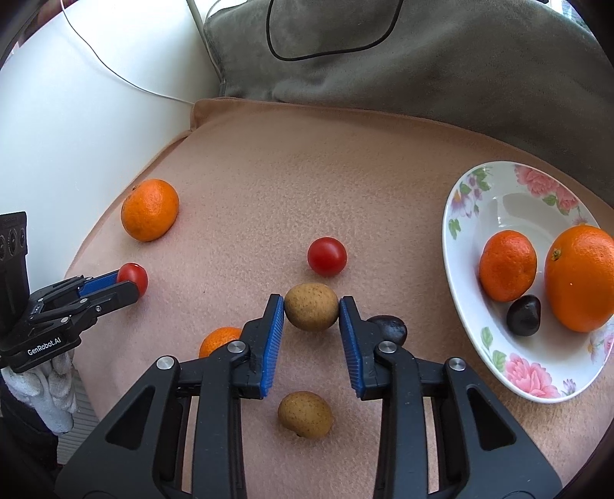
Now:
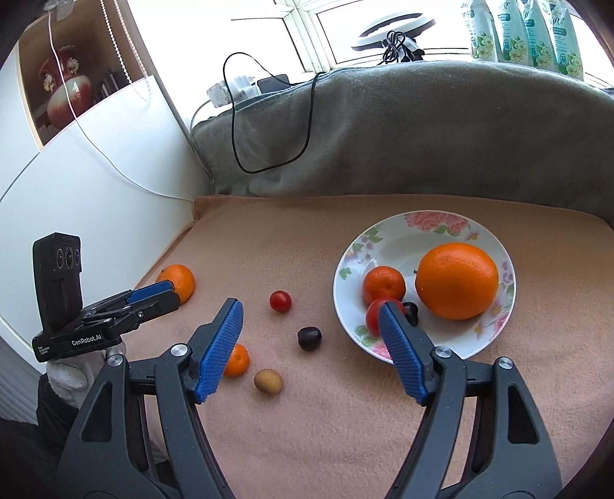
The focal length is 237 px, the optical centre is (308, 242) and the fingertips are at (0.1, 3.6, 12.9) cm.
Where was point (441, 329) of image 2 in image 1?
[558, 342]
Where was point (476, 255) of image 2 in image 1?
out of view
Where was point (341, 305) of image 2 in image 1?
[458, 286]
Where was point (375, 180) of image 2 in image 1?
[469, 109]
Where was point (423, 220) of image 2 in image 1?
[533, 180]
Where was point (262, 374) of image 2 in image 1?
[294, 401]
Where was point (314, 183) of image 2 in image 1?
[380, 89]
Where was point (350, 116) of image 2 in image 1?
[461, 18]
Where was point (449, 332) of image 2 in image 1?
[564, 347]
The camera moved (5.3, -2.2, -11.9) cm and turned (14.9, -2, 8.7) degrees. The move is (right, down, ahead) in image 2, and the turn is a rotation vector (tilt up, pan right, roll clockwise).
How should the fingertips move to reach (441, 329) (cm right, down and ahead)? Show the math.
Same point in image 1: (558, 342)
Lens distortion: too large to triangulate
Estimated depth: about 17.1 cm
Right of the camera: about 11.5 cm
Down from the camera: about 7.5 cm
Offset = (right, down, depth) - fingertips = (11.5, 7.5, 17.1) - (0.1, 3.6, 12.9) = (11.4, 3.9, 4.2) cm
Would the fingertips close on that exact spot? no
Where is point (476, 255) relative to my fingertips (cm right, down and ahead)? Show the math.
Same point in image 1: out of view, so can't triangulate
Estimated depth: about 15.0 cm
Right of the camera: about 13.1 cm
Down from the camera: about 1.0 cm
Offset = (right, down, depth) - fingertips = (13.1, 1.0, 15.0) - (0.1, 3.6, 12.9) = (13.0, -2.6, 2.1) cm
Would the fingertips close on that exact spot? no
